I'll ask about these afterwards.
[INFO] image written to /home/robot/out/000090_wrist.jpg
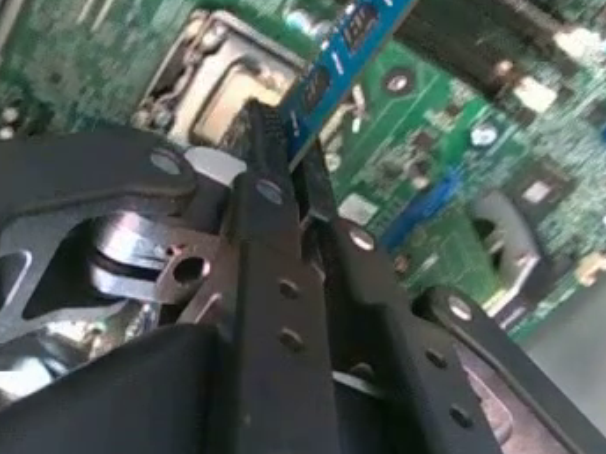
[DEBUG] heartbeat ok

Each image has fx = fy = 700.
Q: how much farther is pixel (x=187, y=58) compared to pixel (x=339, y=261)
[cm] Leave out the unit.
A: 11.5
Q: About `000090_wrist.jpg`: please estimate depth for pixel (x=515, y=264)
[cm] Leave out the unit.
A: 21.8
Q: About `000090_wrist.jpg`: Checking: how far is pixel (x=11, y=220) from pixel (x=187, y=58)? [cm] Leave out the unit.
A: 16.3
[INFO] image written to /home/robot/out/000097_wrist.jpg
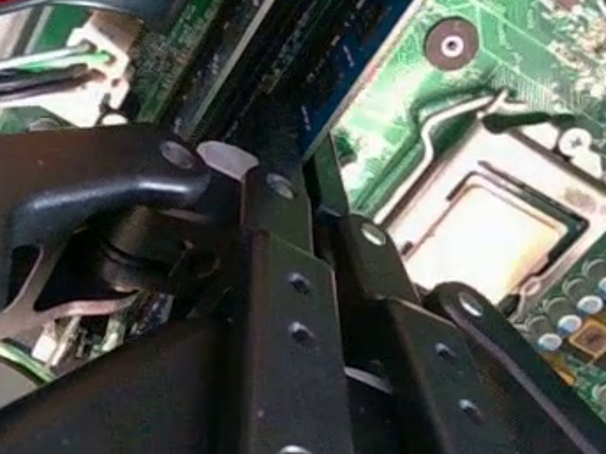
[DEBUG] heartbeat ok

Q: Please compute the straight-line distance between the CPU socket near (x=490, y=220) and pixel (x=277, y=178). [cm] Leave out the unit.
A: 6.8
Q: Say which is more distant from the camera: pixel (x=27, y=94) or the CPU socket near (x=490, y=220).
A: CPU socket near (x=490, y=220)
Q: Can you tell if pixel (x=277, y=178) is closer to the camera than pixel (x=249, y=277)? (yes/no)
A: no
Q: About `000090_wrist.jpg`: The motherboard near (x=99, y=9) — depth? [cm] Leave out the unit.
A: 23.2
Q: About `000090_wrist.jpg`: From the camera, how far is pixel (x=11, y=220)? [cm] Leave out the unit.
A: 8.7
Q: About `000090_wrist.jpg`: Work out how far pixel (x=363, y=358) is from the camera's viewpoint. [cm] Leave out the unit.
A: 10.5
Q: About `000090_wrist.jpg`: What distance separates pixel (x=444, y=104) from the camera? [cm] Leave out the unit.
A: 25.7
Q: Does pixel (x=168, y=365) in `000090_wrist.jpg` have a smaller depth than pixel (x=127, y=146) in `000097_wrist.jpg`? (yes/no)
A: yes
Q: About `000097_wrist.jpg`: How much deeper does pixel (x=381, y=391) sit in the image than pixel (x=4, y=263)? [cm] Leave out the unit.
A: 2.0
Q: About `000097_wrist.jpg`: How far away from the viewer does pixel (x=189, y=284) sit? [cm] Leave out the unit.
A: 11.4
